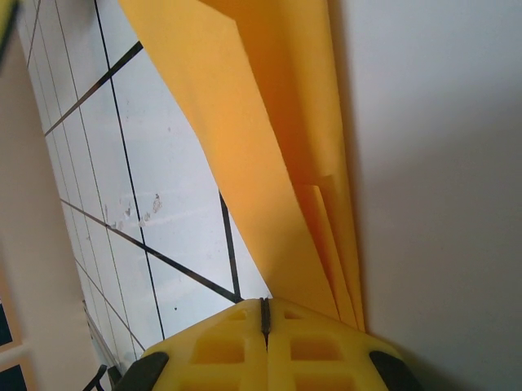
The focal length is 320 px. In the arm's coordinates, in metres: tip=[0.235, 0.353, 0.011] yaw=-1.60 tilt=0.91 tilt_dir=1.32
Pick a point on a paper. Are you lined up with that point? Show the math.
Paper: pixel (247, 68)
Spot straight below the gripper: (280, 311)
Offset right in the image ≈ 0.005 m, ignoring height (the point only appears left of the landing spot because of the viewpoint)
Offset up in the image ≈ 0.067 m
Image right, in the arm's axes = (cos(yaw), sin(yaw)) = (cos(-1.60), sin(-1.60)) = (-0.029, -1.000)
Image up, in the arm's axes = (-sin(yaw), cos(yaw)) = (1.000, -0.029)
Move = offset right * image right + offset up * image up = 0.005 * (-0.029, -1.000) + 0.067 * (1.000, -0.029) = (0.067, -0.007) m
Goal = tip + move = (0.235, 0.353) + (0.067, -0.007) = (0.302, 0.346) m
Distance to move = sqrt(0.067^2 + (-0.007)^2) = 0.067 m
Lined up (within 0.02 m)? 0.067 >= 0.02, so no
